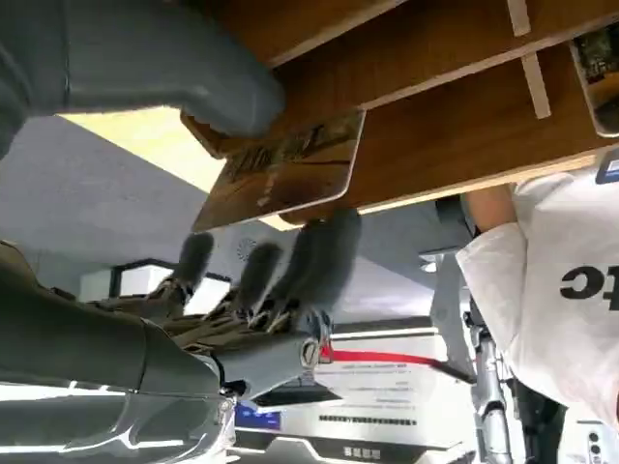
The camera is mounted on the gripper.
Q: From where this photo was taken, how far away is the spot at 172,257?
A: Around 3.425 metres.
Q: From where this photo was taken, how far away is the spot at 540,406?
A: Around 1.717 metres.
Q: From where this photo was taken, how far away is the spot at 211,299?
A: Around 3.909 metres.
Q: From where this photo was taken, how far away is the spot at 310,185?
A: Around 0.116 metres.
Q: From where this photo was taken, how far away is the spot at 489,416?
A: Around 1.708 metres.
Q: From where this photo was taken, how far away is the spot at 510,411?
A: Around 1.756 metres.
